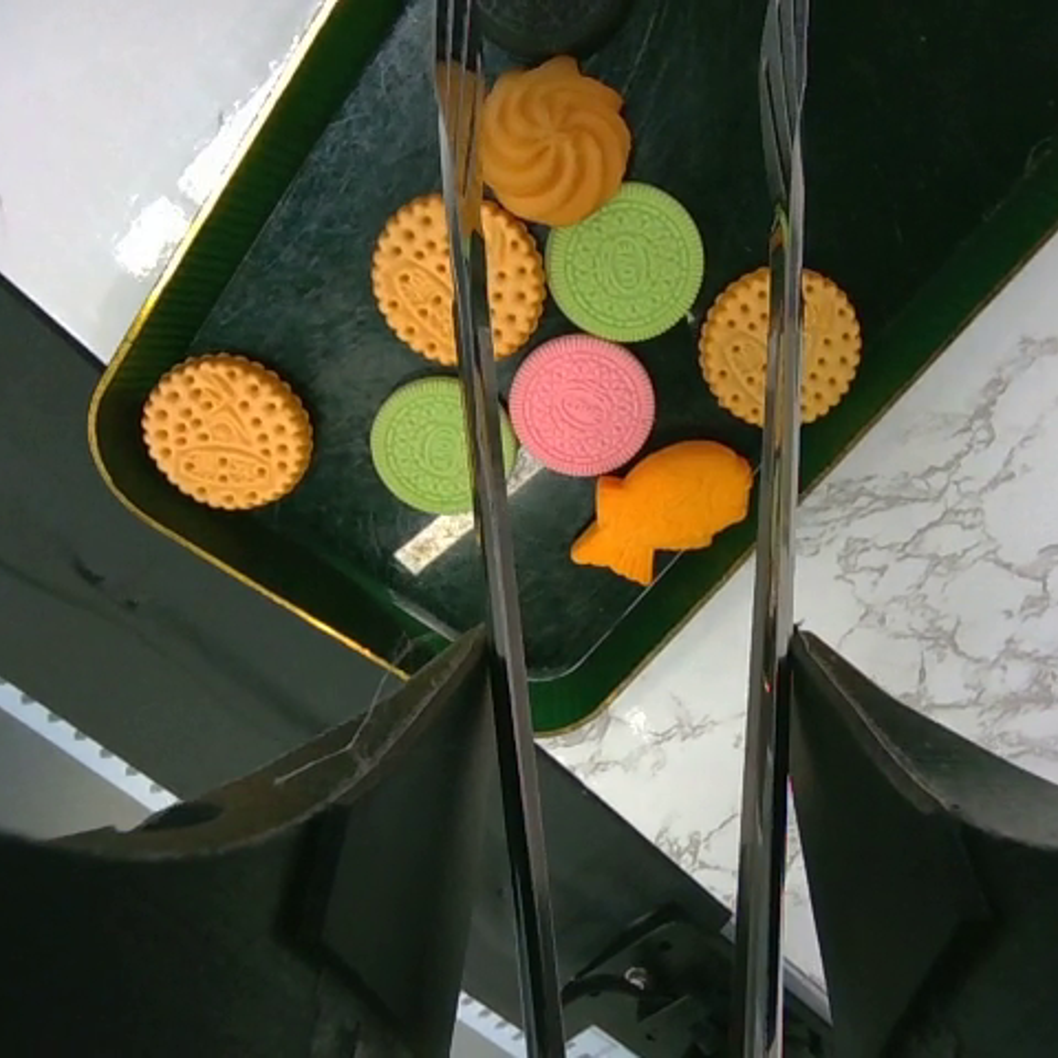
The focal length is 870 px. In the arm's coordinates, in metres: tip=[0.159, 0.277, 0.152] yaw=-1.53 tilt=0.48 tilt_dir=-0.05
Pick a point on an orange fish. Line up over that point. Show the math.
Orange fish: at (688, 490)
Going straight down, the gripper lands at: (619, 441)
Gap right in the picture: about 0.020 m
Gap up in the picture: about -0.013 m
Picture right, in the arm's axes = (cos(yaw), sin(yaw)) = (cos(-1.53), sin(-1.53)) = (0.041, -0.999)
Picture up, in the arm's axes = (-sin(yaw), cos(yaw)) = (0.999, 0.041)
Move = gap right * picture right + gap up * picture up = 0.020 * (0.041, -0.999) + (-0.013) * (0.999, 0.041) = (-0.012, -0.021) m
New position = tip + move = (0.159, 0.277) + (-0.012, -0.021) = (0.147, 0.256) m
Distance to move = sqrt((-0.012)^2 + (-0.021)^2) = 0.024 m
Lined up before moving (within 0.02 m)? 0.024 >= 0.02, so no
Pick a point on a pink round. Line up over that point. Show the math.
Pink round: at (580, 391)
Going straight down, the gripper lands at: (619, 441)
Gap right in the picture: about -0.011 m
Gap up in the picture: about 0.016 m
Picture right, in the arm's axes = (cos(yaw), sin(yaw)) = (cos(-1.53), sin(-1.53)) = (0.041, -0.999)
Picture up, in the arm's axes = (-sin(yaw), cos(yaw)) = (0.999, 0.041)
Move = gap right * picture right + gap up * picture up = -0.011 * (0.041, -0.999) + 0.016 * (0.999, 0.041) = (0.016, 0.012) m
New position = tip + move = (0.159, 0.277) + (0.016, 0.012) = (0.175, 0.289) m
Distance to move = sqrt(0.016^2 + 0.012^2) = 0.02000 m
Lined up before moving (within 0.02 m)? 0.02000 >= 0.02, so no
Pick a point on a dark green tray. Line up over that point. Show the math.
Dark green tray: at (968, 120)
Going straight down, the gripper lands at: (619, 441)
Gap right in the picture: about 0.101 m
Gap up in the picture: about 0.092 m
Picture right, in the arm's axes = (cos(yaw), sin(yaw)) = (cos(-1.53), sin(-1.53)) = (0.041, -0.999)
Picture up, in the arm's axes = (-sin(yaw), cos(yaw)) = (0.999, 0.041)
Move = gap right * picture right + gap up * picture up = 0.101 * (0.041, -0.999) + 0.092 * (0.999, 0.041) = (0.096, -0.097) m
New position = tip + move = (0.159, 0.277) + (0.096, -0.097) = (0.255, 0.180) m
Distance to move = sqrt(0.096^2 + (-0.097)^2) = 0.136 m
Lined up before moving (within 0.02 m)? 0.136 >= 0.02, so no
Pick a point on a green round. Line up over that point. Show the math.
Green round: at (624, 270)
Going straight down, the gripper lands at: (619, 441)
Gap right in the picture: about 0.002 m
Gap up in the picture: about 0.052 m
Picture right, in the arm's axes = (cos(yaw), sin(yaw)) = (cos(-1.53), sin(-1.53)) = (0.041, -0.999)
Picture up, in the arm's axes = (-sin(yaw), cos(yaw)) = (0.999, 0.041)
Move = gap right * picture right + gap up * picture up = 0.002 * (0.041, -0.999) + 0.052 * (0.999, 0.041) = (0.052, 0.000) m
New position = tip + move = (0.159, 0.277) + (0.052, 0.000) = (0.211, 0.277) m
Distance to move = sqrt(0.052^2 + 0.000^2) = 0.052 m
Lined up before moving (within 0.02 m)? 0.052 >= 0.02, so no
